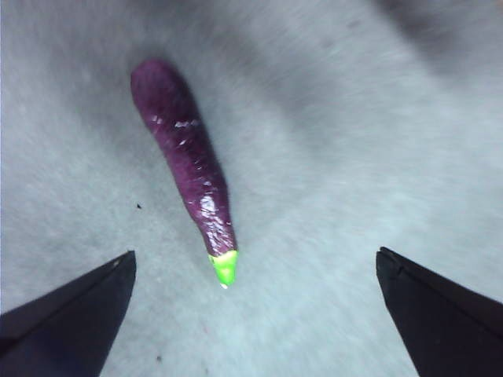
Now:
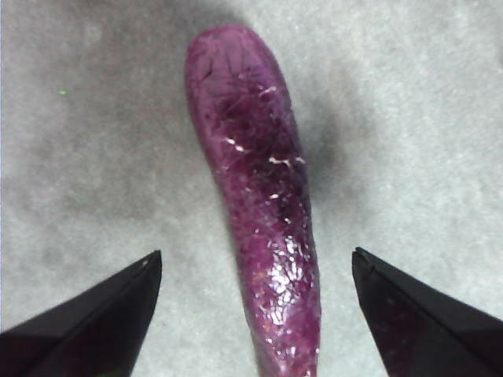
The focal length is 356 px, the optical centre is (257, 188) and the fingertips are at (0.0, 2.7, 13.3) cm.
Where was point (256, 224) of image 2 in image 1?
[177, 157]
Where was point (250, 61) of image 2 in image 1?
[158, 77]
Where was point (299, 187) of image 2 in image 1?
[196, 135]
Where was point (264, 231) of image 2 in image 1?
[182, 160]
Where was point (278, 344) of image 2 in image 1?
[205, 219]
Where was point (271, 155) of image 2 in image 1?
[177, 122]
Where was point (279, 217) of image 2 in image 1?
[188, 152]
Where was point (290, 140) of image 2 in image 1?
[186, 113]
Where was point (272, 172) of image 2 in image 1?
[178, 131]
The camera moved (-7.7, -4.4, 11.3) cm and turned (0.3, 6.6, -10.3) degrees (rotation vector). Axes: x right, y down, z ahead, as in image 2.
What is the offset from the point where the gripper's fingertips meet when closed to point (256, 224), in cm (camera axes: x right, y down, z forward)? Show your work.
In image 1: (177, 157)
Lens distortion: small
Without the rotation = (177, 157) rotated by (-0.3, -6.6, 10.3) degrees = (140, 140)
Shift in x = 140 - 256 = -116 px
Pixels from centre = 140 - 257 = -117 px
Depth = (focal length × move right - pixels from centre × move ahead) / shift = (356 × (-7.7) - (-117) × 11.3) / (-116) = (-2741.2 - (-1322.1)) / (-116) = -1419.1 / (-116) = 12.2 cm
Right of the camera = (x - centre x) × depth / focal length = (256 - 257) × 12.2 / 356 = 0.0 cm
Down from the camera = (y - centre y) × depth / focal length = (224 - 188) × 12.2 / 356 = 1.2 cm
From the fingertips = (right, down, depth) - fingertips = (0.0, 1.2, 12.2) - (0.0, 2.7, 13.3) = (0.0, -1.5, -1.1) cm
Would the fingertips close on that exact spot? maybe
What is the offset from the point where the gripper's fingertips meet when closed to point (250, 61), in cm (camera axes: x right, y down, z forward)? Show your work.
In image 1: (158, 77)
Lens distortion: small
Without the rotation = (158, 77) rotated by (-0.3, -6.6, 10.3) degrees = (135, 55)
Shift in x = 135 - 250 = -115 px
Pixels from centre = 135 - 257 = -122 px
Depth = (focal length × move right - pixels from centre × move ahead) / shift = (356 × (-7.7) - (-122) × 11.3) / (-115) = (-2741.2 - (-1378.6)) / (-115) = -1362.6 / (-115) = 11.8 cm
Right of the camera = (x - centre x) × depth / focal length = (250 - 257) × 11.8 / 356 = -0.2 cm
Down from the camera = (y - centre y) × depth / focal length = (61 - 188) × 11.8 / 356 = -4.2 cm
From the fingertips = (right, down, depth) - fingertips = (-0.2, -4.2, 11.8) - (0.0, 2.7, 13.3) = (-0.2, -6.9, -1.5) cm
Would the fingertips close on that exact spot? no
